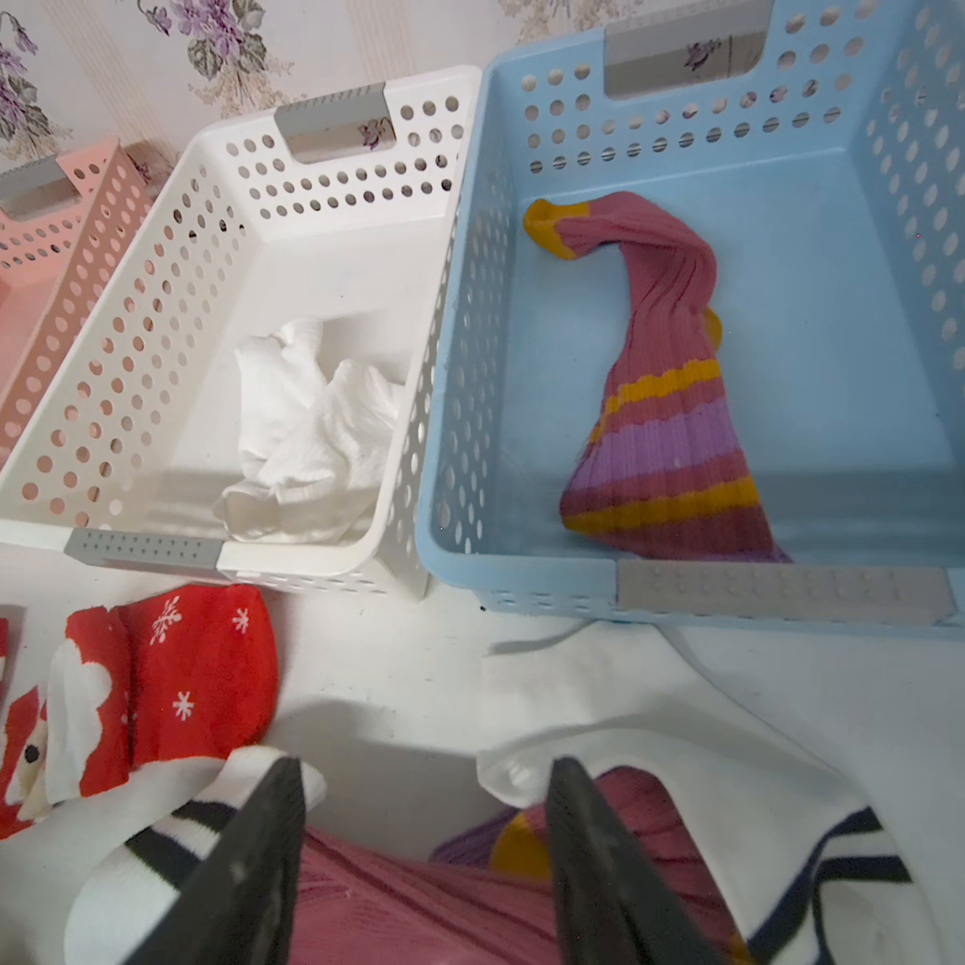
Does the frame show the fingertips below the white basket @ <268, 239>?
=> Yes.
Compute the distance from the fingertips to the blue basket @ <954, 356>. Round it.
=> The blue basket @ <954, 356> is 28 cm away.
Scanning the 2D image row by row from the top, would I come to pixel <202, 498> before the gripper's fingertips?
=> Yes.
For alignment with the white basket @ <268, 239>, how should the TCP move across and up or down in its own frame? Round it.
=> Shift it 12 cm to the left and 5 cm up.
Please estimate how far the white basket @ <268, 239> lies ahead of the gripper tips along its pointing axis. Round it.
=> Something like 41 cm.
